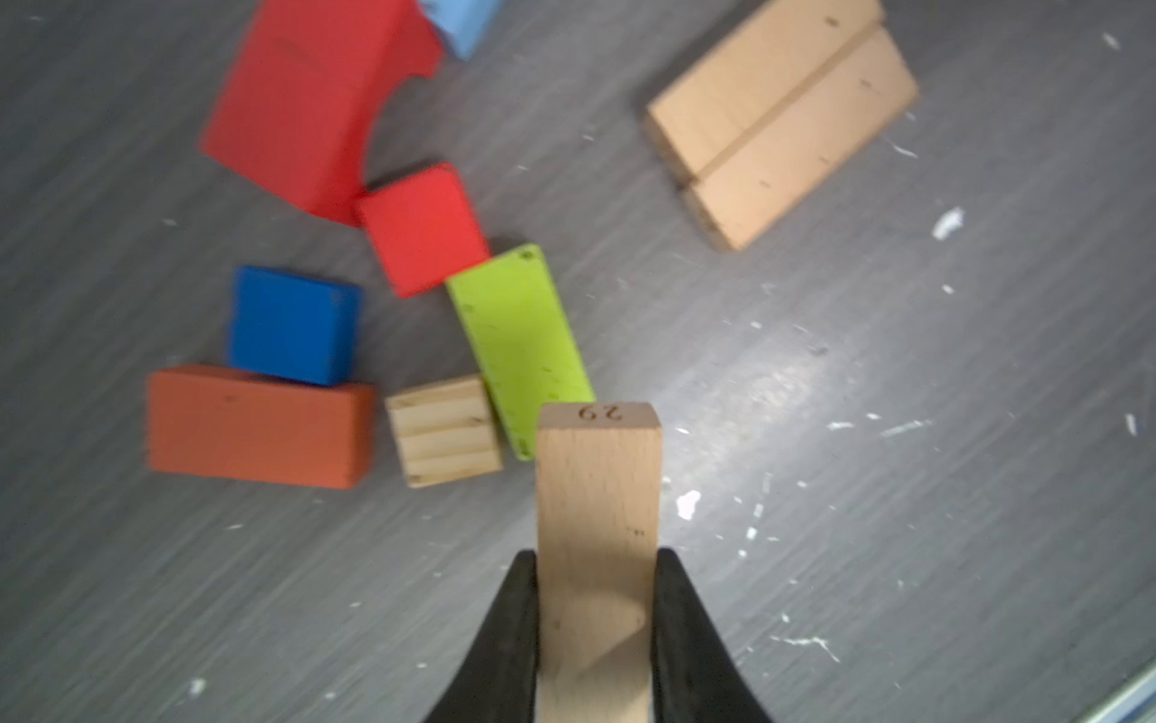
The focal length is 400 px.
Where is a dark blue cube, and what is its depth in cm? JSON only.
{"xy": [294, 314], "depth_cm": 12.3}
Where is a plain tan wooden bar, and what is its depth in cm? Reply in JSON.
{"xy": [587, 538], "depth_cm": 6.2}
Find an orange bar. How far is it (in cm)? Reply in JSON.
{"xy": [242, 425], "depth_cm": 12.5}
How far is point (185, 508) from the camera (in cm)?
14.1
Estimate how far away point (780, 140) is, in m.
0.124
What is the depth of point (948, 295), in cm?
15.1
